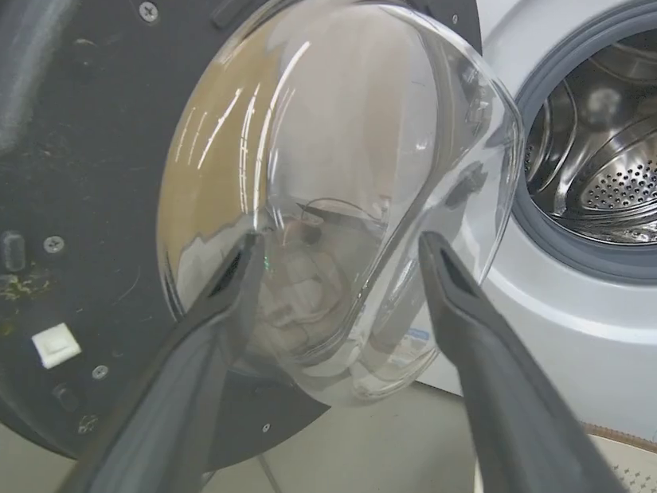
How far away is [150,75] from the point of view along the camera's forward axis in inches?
7.02

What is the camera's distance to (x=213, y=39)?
19.2 cm

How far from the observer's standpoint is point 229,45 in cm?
19.7

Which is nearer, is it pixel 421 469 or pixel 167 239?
pixel 167 239

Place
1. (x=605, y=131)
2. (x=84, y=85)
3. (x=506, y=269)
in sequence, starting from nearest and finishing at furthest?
1. (x=84, y=85)
2. (x=506, y=269)
3. (x=605, y=131)

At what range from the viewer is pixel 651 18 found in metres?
0.361

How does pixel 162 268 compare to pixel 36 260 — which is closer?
pixel 36 260

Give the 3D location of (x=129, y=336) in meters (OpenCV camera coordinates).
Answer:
(-0.108, 0.049, 0.221)

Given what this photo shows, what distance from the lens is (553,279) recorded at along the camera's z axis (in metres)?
0.537

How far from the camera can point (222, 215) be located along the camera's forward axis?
209 millimetres

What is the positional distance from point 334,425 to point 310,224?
56.9cm

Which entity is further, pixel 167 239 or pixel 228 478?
pixel 228 478

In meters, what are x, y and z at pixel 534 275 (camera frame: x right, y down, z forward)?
(0.295, 0.043, 0.547)

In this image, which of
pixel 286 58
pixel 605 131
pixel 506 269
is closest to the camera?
pixel 286 58

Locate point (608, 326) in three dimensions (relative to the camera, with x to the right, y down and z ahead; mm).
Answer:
(393, 114, 528)

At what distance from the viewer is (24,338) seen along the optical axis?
7.23 inches

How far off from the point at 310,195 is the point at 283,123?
0.041m

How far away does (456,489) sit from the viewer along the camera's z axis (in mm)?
589

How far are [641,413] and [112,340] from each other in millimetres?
701

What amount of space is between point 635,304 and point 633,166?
39.1cm

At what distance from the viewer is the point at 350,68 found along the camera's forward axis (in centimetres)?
21.2

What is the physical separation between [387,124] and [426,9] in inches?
5.54

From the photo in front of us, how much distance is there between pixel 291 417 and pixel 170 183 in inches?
10.07
